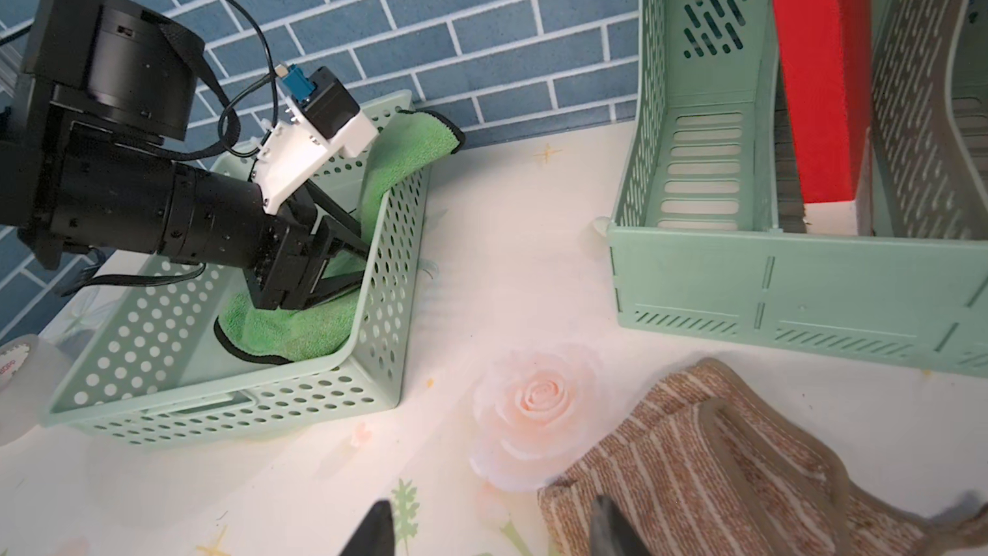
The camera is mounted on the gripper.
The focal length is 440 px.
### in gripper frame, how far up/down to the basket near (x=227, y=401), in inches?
down 4.8 in

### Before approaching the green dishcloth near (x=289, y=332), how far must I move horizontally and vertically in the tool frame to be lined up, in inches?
left 6.8 in, then down 5.5 in

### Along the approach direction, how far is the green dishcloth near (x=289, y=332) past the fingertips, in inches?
10.2 in

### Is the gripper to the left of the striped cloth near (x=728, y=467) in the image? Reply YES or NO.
YES

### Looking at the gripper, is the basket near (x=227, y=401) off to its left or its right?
left

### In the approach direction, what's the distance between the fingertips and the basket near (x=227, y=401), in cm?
16.1 cm

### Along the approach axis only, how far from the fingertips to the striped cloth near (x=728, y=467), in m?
0.088 m

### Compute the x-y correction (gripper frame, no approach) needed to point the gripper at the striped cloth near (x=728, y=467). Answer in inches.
right 4.7 in, then down 3.6 in

